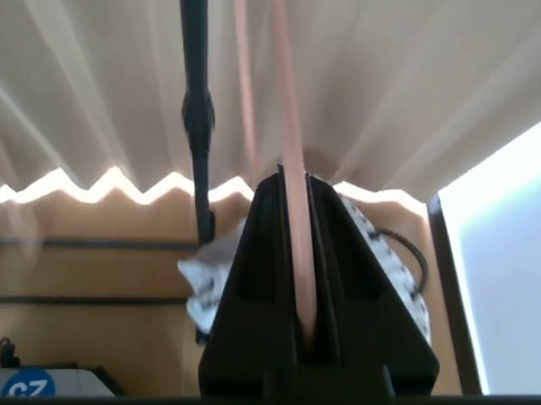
Tell me how far into the scene the point at (405, 215) sits, measured from the camera. 118.2 centimeters
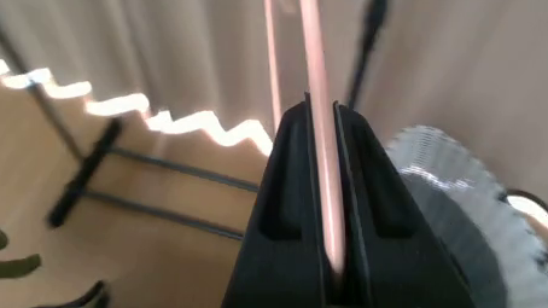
Tell me how far into the scene the point at (133, 111) sits, measured from the camera. 128.2 centimeters
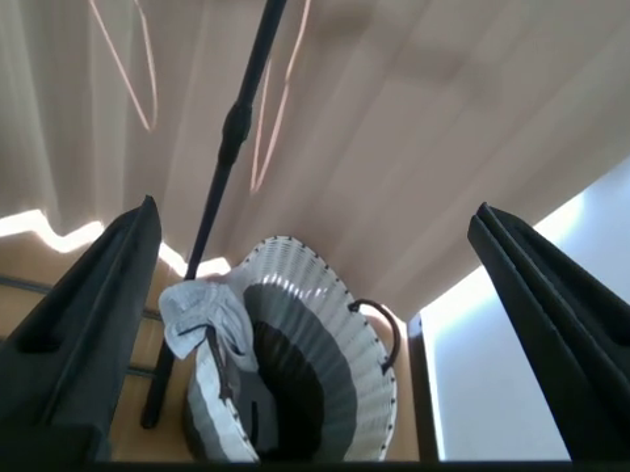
Tell me how far into the scene the point at (301, 275) sits, measured from the camera. 92.8 centimeters
